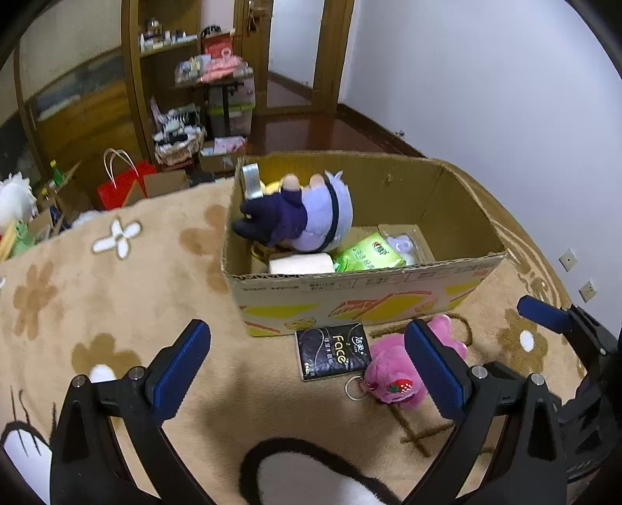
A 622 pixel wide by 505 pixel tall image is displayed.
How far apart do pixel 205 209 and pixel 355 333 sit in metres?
0.259

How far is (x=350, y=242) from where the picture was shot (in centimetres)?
29.9

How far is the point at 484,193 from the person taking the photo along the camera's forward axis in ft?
1.547

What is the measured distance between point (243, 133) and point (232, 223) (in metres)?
1.420

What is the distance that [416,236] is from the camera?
12.41 inches

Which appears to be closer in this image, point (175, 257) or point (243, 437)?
point (243, 437)

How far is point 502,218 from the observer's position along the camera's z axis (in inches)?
15.92

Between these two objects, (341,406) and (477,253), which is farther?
(477,253)

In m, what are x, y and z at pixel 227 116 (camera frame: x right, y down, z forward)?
(-0.403, -0.697, 1.023)

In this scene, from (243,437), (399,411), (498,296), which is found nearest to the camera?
(243,437)

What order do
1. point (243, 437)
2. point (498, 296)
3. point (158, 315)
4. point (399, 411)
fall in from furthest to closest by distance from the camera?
point (498, 296) → point (158, 315) → point (399, 411) → point (243, 437)

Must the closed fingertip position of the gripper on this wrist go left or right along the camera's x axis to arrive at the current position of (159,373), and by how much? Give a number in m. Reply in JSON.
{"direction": "left", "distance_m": 0.050}

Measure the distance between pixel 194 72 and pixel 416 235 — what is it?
114.6 centimetres

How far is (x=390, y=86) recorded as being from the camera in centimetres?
129.9

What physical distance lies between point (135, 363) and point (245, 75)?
1.128 metres

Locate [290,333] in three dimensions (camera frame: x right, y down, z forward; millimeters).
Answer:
(-16, 77, 222)

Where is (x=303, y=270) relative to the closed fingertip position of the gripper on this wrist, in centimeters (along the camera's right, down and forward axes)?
(-0.3, -2.2, 6.3)

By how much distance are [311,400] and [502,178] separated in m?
1.311

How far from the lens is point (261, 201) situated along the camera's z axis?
16.9 cm

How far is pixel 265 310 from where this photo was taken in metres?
0.178

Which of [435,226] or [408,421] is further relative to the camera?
[435,226]

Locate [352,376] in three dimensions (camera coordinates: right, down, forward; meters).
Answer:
(0.042, 0.116, 0.203)

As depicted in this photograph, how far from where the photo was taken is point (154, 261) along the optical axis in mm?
260

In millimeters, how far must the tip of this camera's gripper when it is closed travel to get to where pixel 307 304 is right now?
45

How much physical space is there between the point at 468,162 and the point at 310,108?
54.00 inches

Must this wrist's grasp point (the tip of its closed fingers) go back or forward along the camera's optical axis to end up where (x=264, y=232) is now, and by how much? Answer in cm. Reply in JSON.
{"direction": "forward", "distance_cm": 4.5}

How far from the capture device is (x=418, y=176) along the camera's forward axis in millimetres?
257
